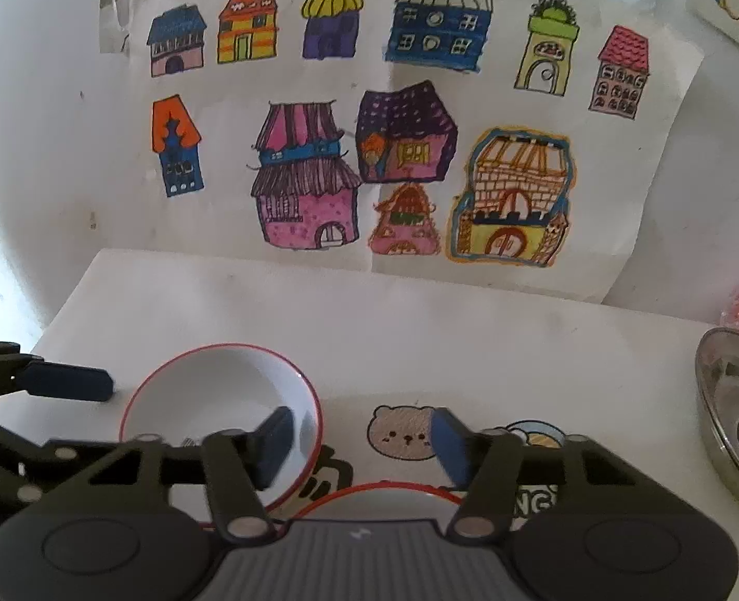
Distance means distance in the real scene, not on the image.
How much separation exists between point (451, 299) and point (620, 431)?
14.4 cm

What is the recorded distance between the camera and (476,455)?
89 mm

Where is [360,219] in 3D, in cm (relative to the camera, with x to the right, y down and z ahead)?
(-0.6, -5.6, 26.4)

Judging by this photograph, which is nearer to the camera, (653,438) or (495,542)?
(495,542)

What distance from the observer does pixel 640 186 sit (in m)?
0.213

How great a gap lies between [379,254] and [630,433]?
8.20 inches

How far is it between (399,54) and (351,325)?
16.9cm

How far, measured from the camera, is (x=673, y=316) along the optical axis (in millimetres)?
265

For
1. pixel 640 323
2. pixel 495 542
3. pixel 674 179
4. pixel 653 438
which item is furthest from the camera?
pixel 640 323

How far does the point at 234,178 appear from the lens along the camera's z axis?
25.5cm

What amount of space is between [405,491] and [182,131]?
26.3cm

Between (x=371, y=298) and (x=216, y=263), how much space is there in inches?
4.97

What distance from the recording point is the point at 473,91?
0.200 m

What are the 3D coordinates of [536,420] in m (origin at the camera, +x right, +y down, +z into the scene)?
(0.092, 0.064, 0.189)

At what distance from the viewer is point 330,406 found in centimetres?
19.3

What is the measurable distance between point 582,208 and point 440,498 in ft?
0.694

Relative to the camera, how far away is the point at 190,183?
26.0cm

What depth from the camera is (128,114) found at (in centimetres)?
22.4

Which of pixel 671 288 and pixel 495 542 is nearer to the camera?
pixel 495 542

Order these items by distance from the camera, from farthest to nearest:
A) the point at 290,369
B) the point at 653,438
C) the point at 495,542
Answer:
1. the point at 653,438
2. the point at 290,369
3. the point at 495,542

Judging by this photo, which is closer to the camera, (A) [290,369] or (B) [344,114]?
(A) [290,369]

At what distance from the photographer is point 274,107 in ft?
0.722

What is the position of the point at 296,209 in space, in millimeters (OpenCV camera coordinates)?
(-52, -65, 266)
